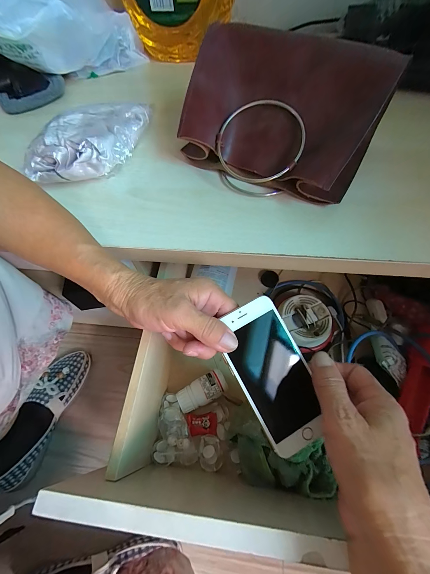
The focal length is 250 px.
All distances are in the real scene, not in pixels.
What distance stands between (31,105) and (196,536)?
2.046 feet

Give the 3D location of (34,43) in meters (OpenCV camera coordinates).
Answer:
(-0.275, -0.371, 0.373)

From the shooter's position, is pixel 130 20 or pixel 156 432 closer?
pixel 156 432

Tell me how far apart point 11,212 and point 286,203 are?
0.901ft

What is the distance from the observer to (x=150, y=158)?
0.344 metres

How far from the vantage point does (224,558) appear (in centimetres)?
38.6

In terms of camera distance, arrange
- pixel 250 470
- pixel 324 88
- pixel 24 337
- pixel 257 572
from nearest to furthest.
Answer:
1. pixel 324 88
2. pixel 250 470
3. pixel 24 337
4. pixel 257 572

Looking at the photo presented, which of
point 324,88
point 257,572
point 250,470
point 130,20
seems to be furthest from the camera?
point 130,20

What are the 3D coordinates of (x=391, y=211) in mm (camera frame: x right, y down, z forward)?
(196, -83, 271)

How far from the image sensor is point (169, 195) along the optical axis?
0.994 feet

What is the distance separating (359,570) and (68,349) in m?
0.585

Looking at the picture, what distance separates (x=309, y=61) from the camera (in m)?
0.268

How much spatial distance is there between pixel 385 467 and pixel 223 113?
0.352 m

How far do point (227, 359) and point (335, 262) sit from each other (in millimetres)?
147

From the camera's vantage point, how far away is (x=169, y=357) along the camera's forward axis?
1.292ft

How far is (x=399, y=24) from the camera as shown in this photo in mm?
372

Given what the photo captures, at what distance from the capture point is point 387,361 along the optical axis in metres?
0.343

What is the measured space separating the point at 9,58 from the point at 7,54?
18mm

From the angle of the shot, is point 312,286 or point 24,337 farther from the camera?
point 312,286

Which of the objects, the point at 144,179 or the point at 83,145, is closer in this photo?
the point at 83,145

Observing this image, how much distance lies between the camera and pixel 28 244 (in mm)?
226

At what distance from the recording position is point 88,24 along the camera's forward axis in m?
0.397

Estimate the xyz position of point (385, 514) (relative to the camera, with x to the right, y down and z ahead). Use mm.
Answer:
(95, 126, 136)
